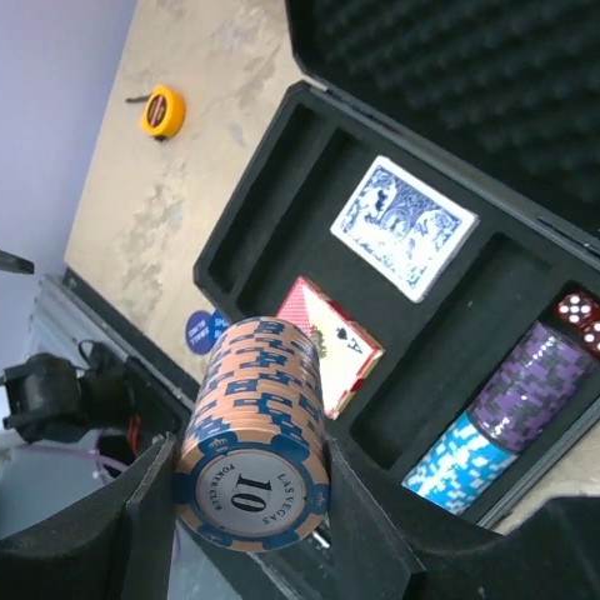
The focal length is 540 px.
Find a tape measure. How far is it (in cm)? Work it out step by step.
Pixel: (165, 106)
Opposite edges: (151, 92), (173, 136)
Apparent size = √((173 - 151)² + (136 - 92)²) = 49 px
Physical size ≈ 6.2 cm
Depth = focal length · physical size / apparent size = 540 · 6.2 / 49 = 68.3 cm
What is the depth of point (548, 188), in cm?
31.5
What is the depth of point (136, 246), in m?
0.69
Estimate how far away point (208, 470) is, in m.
0.13
